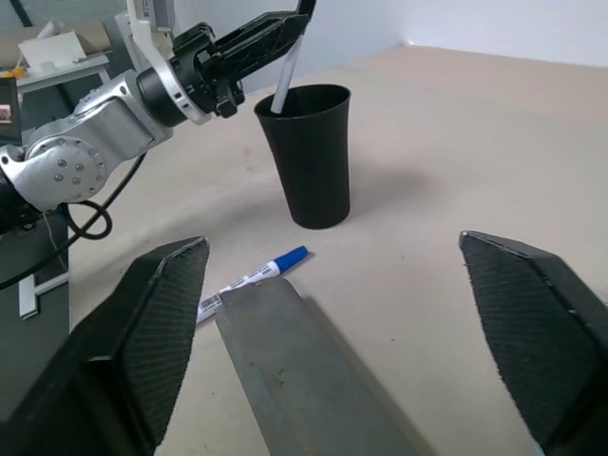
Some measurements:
What's the distance to the point at (289, 123) from the camera position (cm)? A rough figure will do. -> 27
what is distance of the point at (343, 135) to the camera
I need it in cm. A rough figure will do. -> 30
Depth to the point at (351, 213), please. I need it in cm. A rough figure will do. -> 35
Depth ordering question: the point at (107, 127) in front of the point at (550, 347) relative to the camera? Yes or no? -> no
Between the point at (311, 305) and the point at (149, 422), which is nearer the lens? -> point at (149, 422)
